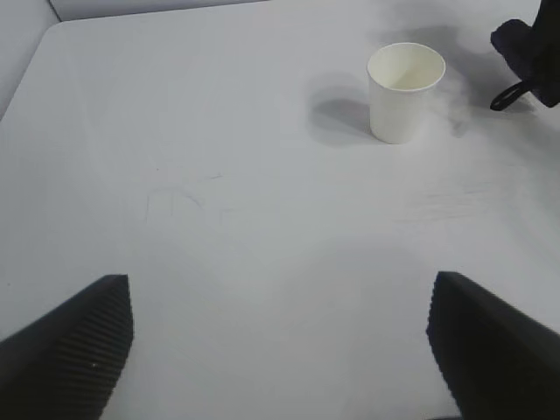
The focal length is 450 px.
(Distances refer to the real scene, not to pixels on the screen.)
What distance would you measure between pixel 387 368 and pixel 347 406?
41 mm

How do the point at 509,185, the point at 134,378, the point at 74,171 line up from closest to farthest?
the point at 134,378, the point at 509,185, the point at 74,171

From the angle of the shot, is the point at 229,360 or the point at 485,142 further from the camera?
the point at 485,142

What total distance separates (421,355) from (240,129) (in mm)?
304

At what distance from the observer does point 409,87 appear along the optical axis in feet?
1.569

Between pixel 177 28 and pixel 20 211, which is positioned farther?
pixel 177 28

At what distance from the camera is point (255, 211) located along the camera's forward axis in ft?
1.455

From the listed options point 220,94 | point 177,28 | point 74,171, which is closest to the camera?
point 74,171

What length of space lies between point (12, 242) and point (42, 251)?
36mm

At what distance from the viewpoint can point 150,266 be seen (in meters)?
0.414

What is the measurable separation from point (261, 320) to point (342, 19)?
0.447 m

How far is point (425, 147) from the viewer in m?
0.477

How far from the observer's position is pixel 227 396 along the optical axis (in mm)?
341

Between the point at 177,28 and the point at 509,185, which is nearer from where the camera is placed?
the point at 509,185

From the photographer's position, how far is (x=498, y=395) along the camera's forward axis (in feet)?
0.298

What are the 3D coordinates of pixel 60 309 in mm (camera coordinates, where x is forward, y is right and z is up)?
(97, -48, -24)

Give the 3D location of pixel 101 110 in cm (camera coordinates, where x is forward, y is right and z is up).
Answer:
(55.2, -22.5, 10.6)

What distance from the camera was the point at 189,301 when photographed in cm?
39.0

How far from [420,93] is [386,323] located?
208 millimetres

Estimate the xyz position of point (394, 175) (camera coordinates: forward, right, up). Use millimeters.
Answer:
(457, 110, 23)

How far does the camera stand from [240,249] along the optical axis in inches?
16.45

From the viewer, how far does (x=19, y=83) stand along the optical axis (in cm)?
61.2

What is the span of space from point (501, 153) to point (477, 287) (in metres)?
0.400
